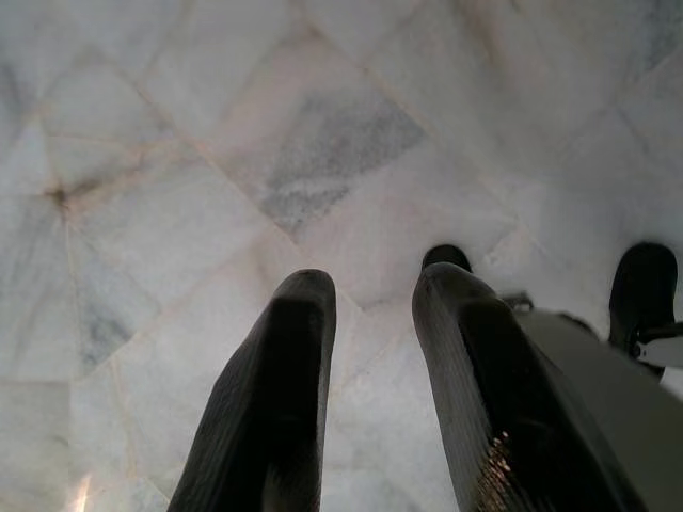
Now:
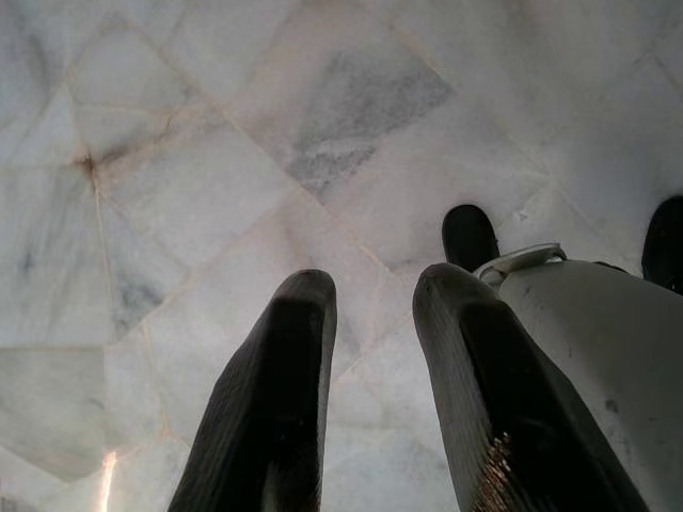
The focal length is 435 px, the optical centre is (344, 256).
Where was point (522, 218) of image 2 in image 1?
[492, 260]
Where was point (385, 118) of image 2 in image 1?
[359, 159]
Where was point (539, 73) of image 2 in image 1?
[509, 119]
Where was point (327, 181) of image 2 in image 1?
[300, 220]
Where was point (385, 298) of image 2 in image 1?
[358, 337]
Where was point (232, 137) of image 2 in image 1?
[206, 173]
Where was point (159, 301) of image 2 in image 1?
[129, 336]
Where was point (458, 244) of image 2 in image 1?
hidden
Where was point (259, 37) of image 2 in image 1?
[235, 76]
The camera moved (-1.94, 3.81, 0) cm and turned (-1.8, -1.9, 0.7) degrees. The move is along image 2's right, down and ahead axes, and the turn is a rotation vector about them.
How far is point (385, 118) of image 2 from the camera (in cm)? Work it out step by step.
In image 1: (359, 159)
Lens distortion: small
With the camera's turn undone = (359, 159) rotated by (1.8, 1.9, -0.7) degrees = (372, 144)
Disparity in y = 144 - 118 = 26 px
Pixels from centre = 144 - 256 = -112 px
Depth = (focal length × move down - pixels from centre × move ahead) / disparity = (435 × 3.81 - (-112) × 0) / 26 = (1657.35 - 0) / 26 = 1657.35 / 26 = 63.7 cm
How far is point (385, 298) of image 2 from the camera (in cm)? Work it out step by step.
In image 1: (358, 337)
Lens distortion: small
With the camera's turn undone = (358, 337) rotated by (1.8, 1.9, -0.7) degrees = (373, 323)
Disparity in y = 323 - 298 = 25 px
Pixels from centre = 323 - 256 = 67 px
Depth = (focal length × move down - pixels from centre × move ahead) / disparity = (435 × 3.81 - 67 × 0) / 25 = (1657.35 - 0) / 25 = 1657.35 / 25 = 66.3 cm
